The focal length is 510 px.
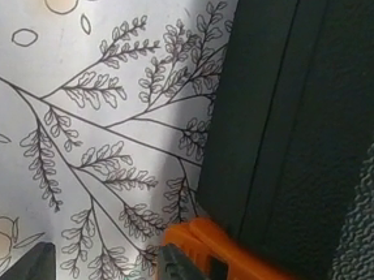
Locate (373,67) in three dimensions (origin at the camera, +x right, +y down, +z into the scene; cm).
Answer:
(3.6, -1.4, 10.7)

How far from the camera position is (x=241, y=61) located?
14.1 centimetres

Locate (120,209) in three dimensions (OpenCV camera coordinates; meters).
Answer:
(-0.020, 0.021, 0.152)

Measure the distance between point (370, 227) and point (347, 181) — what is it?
0.01 metres

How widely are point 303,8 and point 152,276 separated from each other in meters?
0.09

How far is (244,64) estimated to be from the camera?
5.49 inches

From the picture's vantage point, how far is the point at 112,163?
0.480 feet

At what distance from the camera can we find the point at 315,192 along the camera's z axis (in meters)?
0.12

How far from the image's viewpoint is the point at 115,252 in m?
0.15

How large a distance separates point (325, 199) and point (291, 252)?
1.6 centimetres

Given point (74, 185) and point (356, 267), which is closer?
point (356, 267)

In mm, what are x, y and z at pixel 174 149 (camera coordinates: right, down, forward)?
(-4, 3, 155)

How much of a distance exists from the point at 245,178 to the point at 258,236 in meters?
0.01

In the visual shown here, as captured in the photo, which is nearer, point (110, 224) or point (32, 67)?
point (32, 67)

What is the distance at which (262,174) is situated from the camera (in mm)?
128

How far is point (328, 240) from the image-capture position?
113 mm

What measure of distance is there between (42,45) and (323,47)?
2.62 inches

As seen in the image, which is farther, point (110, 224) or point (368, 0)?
point (110, 224)

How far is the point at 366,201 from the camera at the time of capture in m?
0.11

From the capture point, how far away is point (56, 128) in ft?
0.44

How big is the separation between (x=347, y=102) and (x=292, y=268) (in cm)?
4.0
